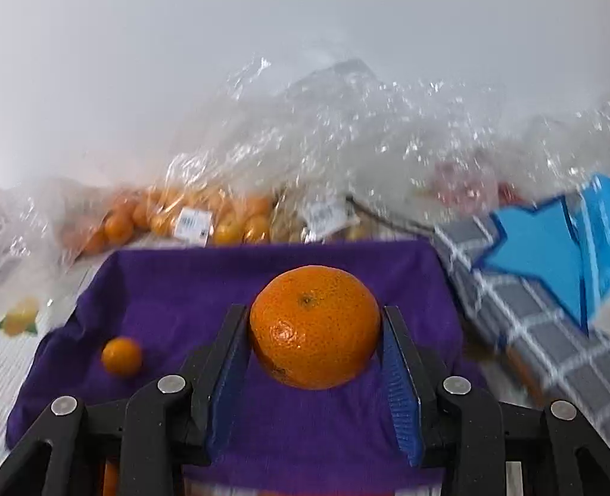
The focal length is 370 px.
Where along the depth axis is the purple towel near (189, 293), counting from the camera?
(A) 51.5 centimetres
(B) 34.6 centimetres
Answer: (B)
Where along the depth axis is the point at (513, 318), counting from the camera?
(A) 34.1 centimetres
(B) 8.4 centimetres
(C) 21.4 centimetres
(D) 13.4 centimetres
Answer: (C)
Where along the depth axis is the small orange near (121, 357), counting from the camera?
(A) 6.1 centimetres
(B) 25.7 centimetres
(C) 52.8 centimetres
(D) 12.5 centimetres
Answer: (B)
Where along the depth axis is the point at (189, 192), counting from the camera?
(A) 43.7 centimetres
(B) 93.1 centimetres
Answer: (A)
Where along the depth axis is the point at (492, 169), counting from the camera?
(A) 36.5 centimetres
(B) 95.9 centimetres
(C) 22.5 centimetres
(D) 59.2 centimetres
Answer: (A)
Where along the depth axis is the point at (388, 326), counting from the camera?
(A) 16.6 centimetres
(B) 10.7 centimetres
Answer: (B)
